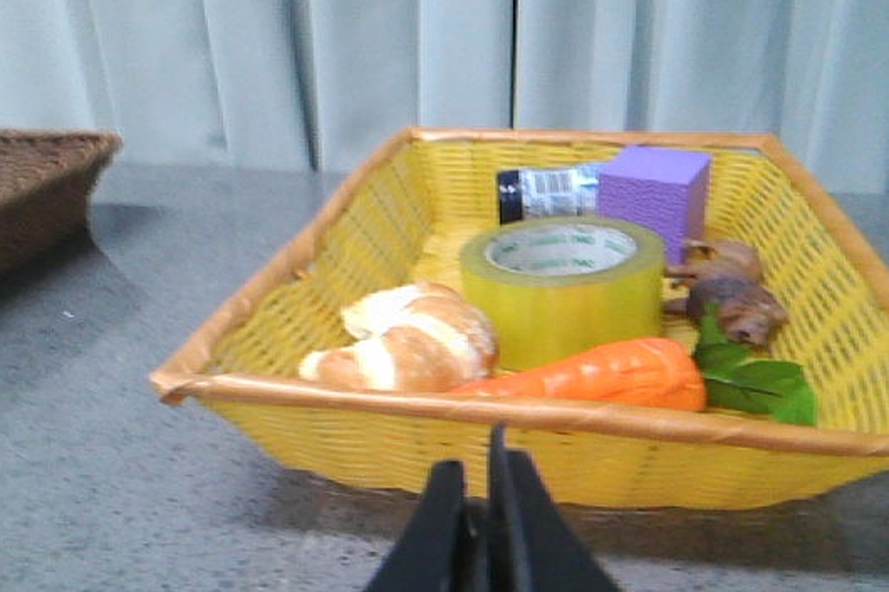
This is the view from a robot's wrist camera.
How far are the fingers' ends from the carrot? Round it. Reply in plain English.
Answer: Measured from the fingertips, the carrot is 10 inches away.
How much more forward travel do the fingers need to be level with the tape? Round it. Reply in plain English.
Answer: In the gripper's forward direction, the gap from the tips to the tape measures 11 inches.
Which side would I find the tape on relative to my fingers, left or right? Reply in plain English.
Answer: In the photo, the tape is found to the right of the gripper.
